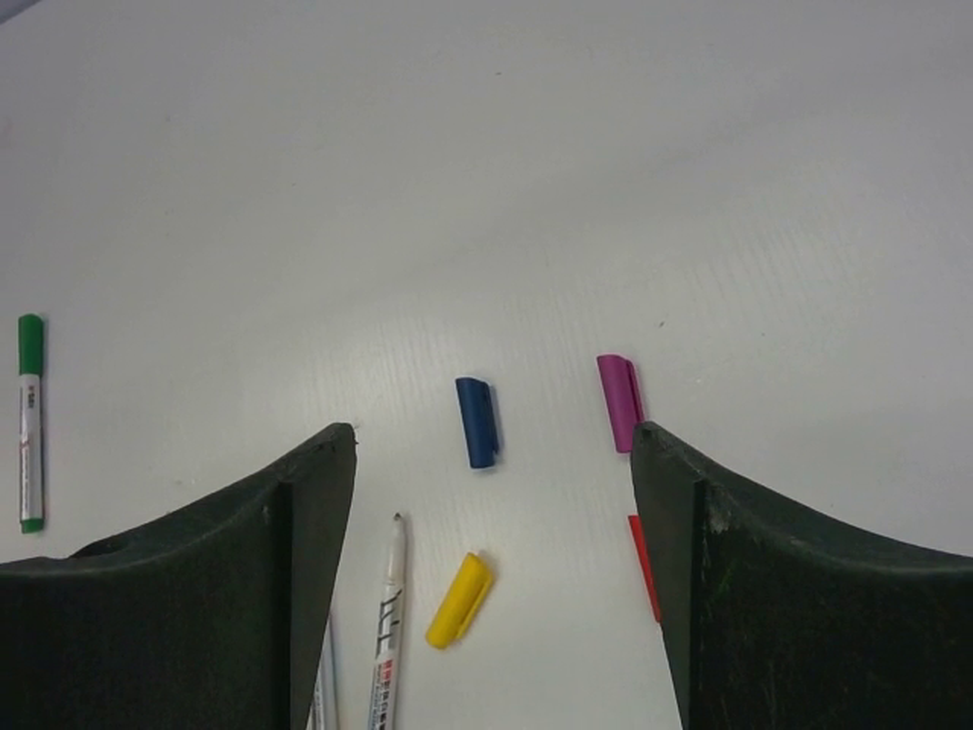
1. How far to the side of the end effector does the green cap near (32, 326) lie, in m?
left 0.303 m
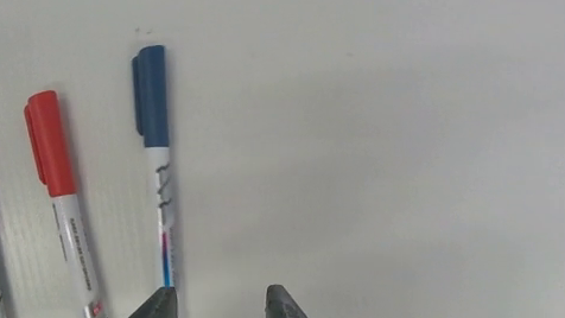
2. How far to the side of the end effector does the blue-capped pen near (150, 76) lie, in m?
left 0.031 m
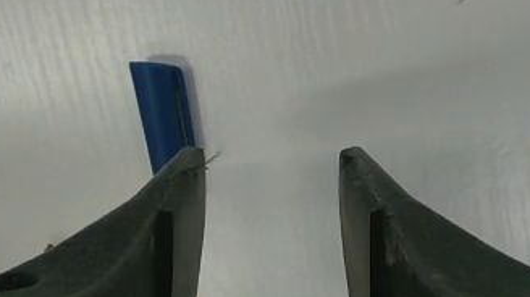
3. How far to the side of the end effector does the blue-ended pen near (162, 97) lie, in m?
left 0.032 m
